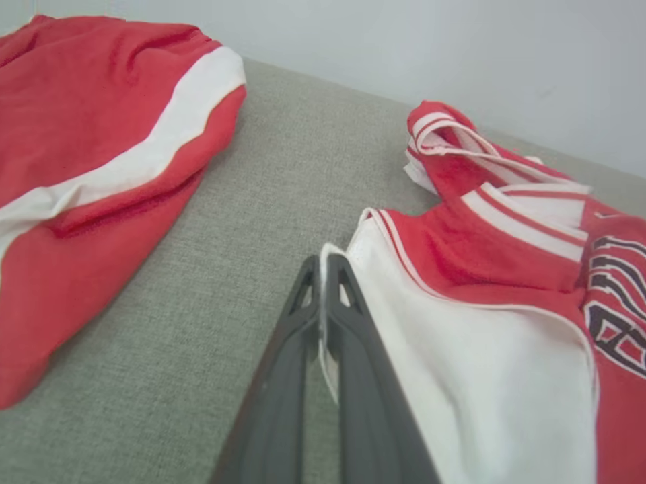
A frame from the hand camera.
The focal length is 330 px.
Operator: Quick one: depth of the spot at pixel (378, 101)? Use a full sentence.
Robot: The estimated depth of the spot at pixel (378, 101) from the camera is 0.301 m.
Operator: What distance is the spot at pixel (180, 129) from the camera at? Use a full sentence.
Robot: The spot at pixel (180, 129) lies at roughly 0.196 m from the camera.
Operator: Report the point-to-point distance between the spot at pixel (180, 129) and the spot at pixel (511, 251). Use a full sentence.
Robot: The spot at pixel (180, 129) and the spot at pixel (511, 251) are 0.198 m apart.
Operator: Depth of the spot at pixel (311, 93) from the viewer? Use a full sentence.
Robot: Seen from the camera, the spot at pixel (311, 93) lies at a depth of 0.286 m.
